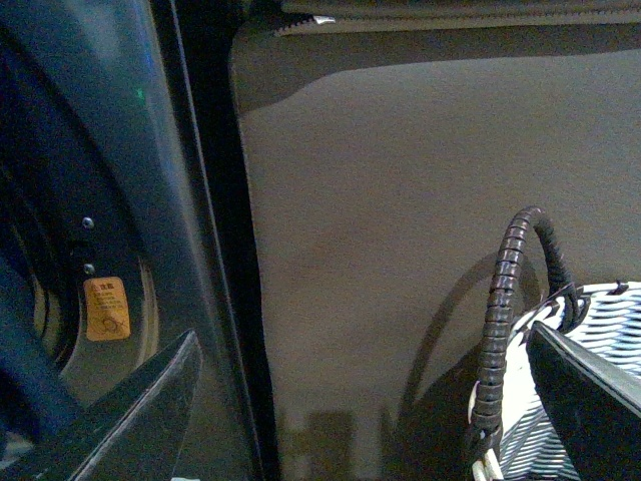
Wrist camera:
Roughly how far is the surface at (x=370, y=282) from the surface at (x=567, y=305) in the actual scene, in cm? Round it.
I get 13 cm.
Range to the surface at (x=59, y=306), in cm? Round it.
Estimated at 31 cm.
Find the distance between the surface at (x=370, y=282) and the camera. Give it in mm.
I'd say 302 mm.
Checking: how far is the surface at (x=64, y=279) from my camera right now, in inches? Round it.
12 in or so.
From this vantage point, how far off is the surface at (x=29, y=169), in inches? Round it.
Maybe 10 in.
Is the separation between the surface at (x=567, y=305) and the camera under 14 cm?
no
